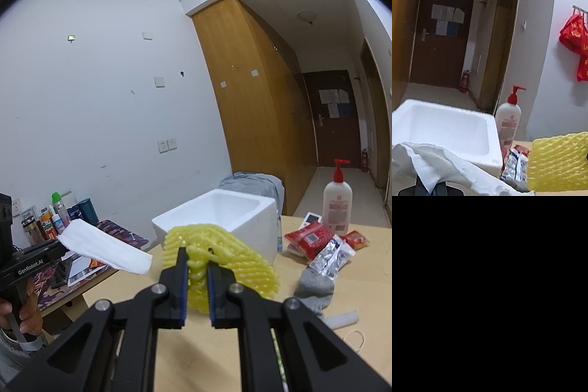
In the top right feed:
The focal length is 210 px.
How much depth separates the foam box located at <438, 131> from the surface at <533, 136>, in m? Digits only. Answer: 1.59
What's the camera's distance to the white paper towel located at <435, 168>, in m? Digits only. Answer: 0.09
For this image, is the camera closer to the surface at <570, 76> or not, when compared with the surface at <455, 100>? Return a boolean. Answer: True
What's the camera's distance to the surface at <404, 42>, in m? Digits only. Answer: 2.36
Can you tell how far the surface at <408, 184> is from the camera, in m? Digits only. Answer: 0.10
